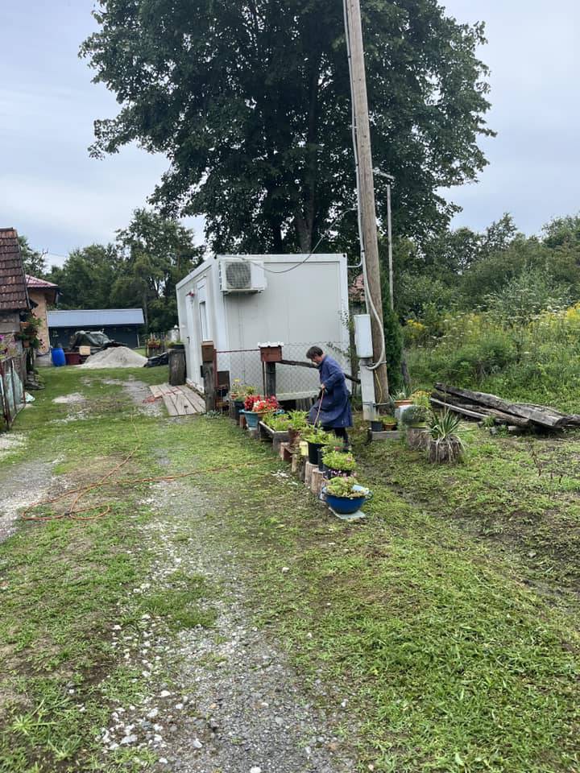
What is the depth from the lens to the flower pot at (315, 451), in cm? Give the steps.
Edges: (315, 442), (315, 465)
Physical size across the line of sight ~ 24.3 cm
Size in pixels = 465 - 442 = 23 px
Focal length ~ 500 px
Distance from the camera = focal length * physical size / size in pixels = 500 * 24.3 / 23 = 528.3 cm
